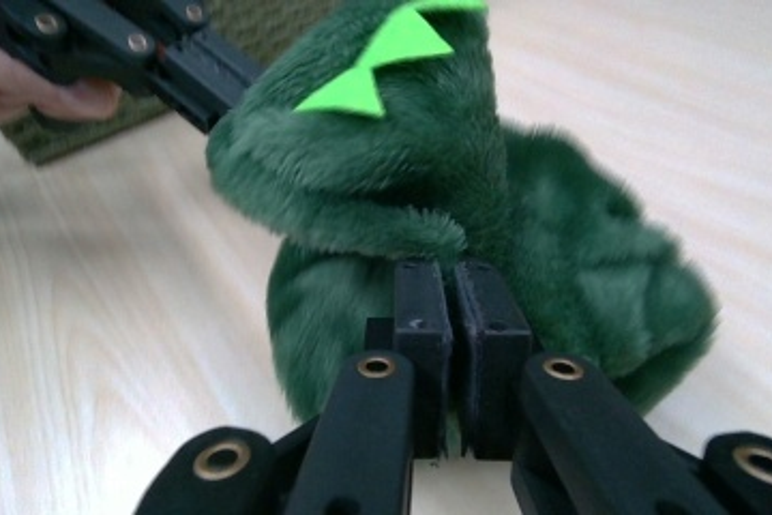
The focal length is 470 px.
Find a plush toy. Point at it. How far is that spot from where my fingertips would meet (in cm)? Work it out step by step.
Where the fingertips would meet: at (432, 293), depth ≈ 11.2 cm
Plush toy: at (367, 155), depth ≈ 9.7 cm
Forward = object depth - fingertip depth = 9.7 - 11.2 = -1.5 cm
Right of the fingertips ≈ -1.5 cm
Down from the fingertips ≈ -3.0 cm
Distance = sqrt(forward^2 + right^2 + down^2) = sqrt((-1.5)^2 + (-1.5)^2 + (-3.0)^2) = 3.7 cm
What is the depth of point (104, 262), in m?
0.242
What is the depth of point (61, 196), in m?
0.284
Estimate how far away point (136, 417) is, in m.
0.184
